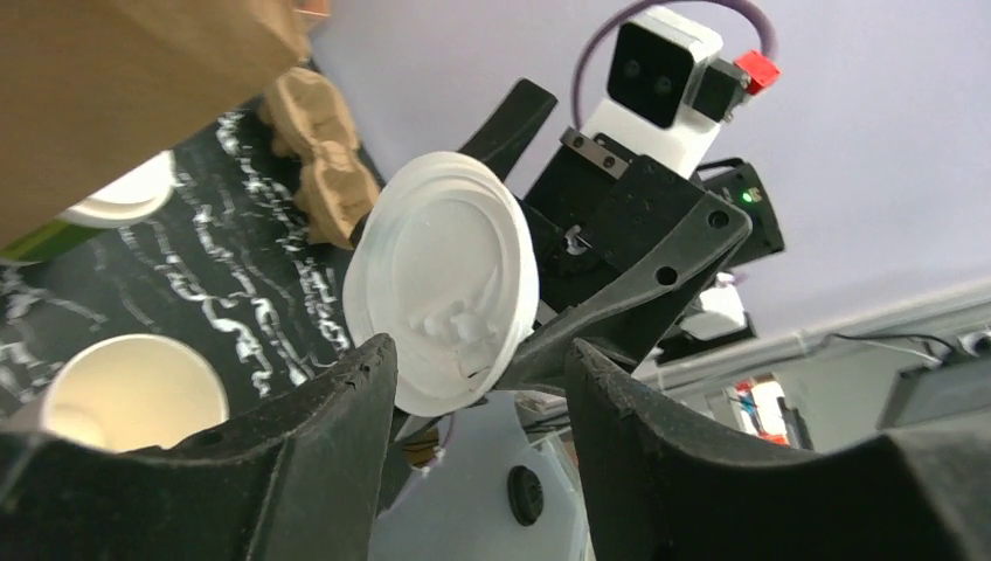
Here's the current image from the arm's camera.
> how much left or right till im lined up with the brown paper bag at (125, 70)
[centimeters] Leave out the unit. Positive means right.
-10.3
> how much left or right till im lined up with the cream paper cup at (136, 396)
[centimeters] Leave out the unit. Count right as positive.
-18.4
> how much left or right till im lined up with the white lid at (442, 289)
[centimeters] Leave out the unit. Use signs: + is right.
-1.4
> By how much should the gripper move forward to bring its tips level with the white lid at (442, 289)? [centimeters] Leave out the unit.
3.5
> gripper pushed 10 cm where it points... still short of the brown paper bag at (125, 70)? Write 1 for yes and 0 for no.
0
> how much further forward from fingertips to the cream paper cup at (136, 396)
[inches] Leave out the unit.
1.7
